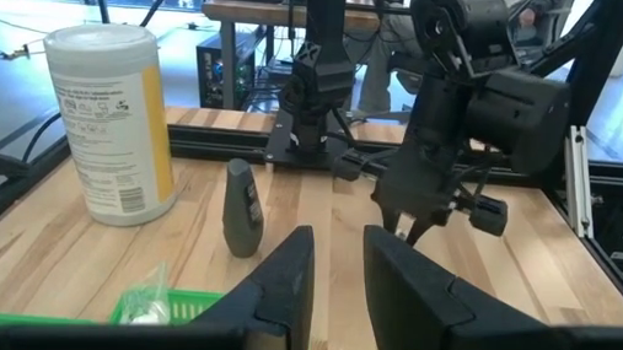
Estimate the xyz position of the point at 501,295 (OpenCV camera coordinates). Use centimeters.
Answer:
(20.3, 12.8, 42.5)

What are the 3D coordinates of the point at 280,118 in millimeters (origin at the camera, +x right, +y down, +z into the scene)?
(-55, -100, 703)

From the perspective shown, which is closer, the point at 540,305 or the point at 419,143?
the point at 419,143

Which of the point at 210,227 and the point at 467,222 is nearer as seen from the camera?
the point at 210,227

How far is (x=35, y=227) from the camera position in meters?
0.463

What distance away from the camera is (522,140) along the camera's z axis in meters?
0.310

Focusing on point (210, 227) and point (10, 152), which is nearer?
point (210, 227)

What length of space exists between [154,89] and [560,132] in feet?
1.290

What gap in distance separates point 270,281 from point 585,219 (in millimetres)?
578

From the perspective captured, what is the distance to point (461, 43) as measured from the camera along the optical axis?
32.9cm

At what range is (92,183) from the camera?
447 millimetres

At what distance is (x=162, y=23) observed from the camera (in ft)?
14.380

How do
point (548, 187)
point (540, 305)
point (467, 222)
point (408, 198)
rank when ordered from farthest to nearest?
point (548, 187), point (467, 222), point (540, 305), point (408, 198)

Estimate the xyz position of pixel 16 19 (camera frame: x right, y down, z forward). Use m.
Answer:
(-3.099, -1.639, 4.081)

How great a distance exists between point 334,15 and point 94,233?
1.297 ft

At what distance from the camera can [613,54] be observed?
19.59 inches

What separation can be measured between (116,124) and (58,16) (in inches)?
191.67

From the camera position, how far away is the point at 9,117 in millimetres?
2571

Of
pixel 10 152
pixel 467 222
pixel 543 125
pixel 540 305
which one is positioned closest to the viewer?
pixel 543 125

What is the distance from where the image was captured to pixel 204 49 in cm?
235.1

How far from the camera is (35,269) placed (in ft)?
1.351

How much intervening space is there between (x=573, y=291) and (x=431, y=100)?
0.273m

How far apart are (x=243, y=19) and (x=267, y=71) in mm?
1117
